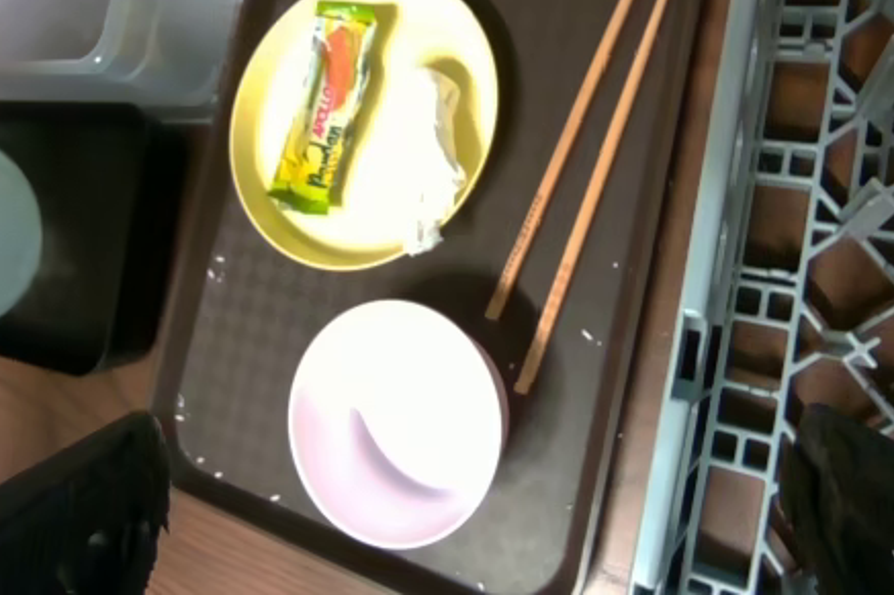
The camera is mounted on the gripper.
Which direction, left or right, aligns the end effector with the plate at [379, 223]? Answer in a sentence. To line up with the plate at [379, 223], the gripper must shift left.
Give the along-axis distance from the fingertip plane to the plate at [379, 223]. Roughly is fine. Answer in a sentence. Projected onto the approach axis, the distance from the fingertips to the plate at [379, 223] comes to 11 inches.
